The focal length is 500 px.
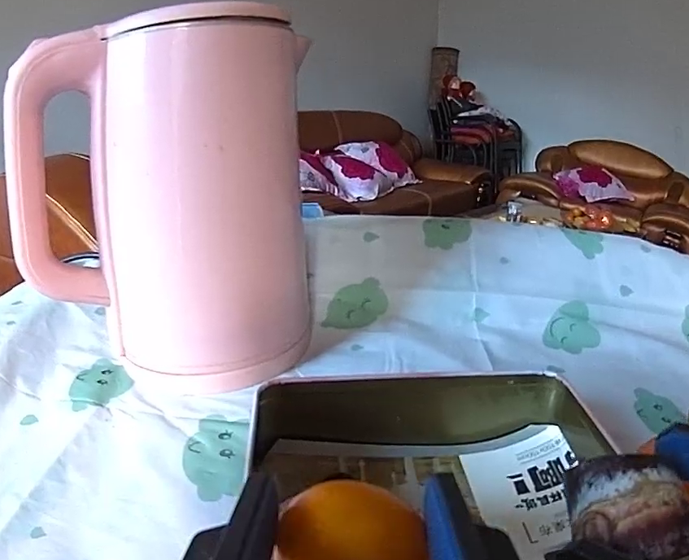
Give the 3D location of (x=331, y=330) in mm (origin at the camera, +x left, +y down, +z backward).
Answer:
(10, 37, -371)

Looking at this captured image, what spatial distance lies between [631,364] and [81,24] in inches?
101.70

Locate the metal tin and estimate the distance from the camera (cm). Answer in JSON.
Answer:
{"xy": [413, 396], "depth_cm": 23.0}

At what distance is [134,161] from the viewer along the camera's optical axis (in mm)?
252

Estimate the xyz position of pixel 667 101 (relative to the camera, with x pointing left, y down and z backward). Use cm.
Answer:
(-264.5, -161.6, -334.1)

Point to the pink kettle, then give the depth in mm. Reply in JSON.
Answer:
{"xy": [202, 195], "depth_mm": 263}

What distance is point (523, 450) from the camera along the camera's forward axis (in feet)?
0.756

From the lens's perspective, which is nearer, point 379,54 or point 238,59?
point 238,59

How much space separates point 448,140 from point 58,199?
3484 millimetres

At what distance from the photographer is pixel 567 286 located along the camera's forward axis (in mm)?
403

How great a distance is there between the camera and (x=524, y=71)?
13.180ft

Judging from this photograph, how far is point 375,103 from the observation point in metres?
3.871

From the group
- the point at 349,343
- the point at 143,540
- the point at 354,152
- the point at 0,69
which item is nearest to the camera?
the point at 143,540

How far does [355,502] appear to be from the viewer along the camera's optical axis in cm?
10.8

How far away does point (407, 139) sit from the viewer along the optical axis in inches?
148.11

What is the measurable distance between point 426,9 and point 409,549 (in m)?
4.929

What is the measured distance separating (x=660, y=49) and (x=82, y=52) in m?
4.504

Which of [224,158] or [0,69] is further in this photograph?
[0,69]

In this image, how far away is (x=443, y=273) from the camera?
410mm
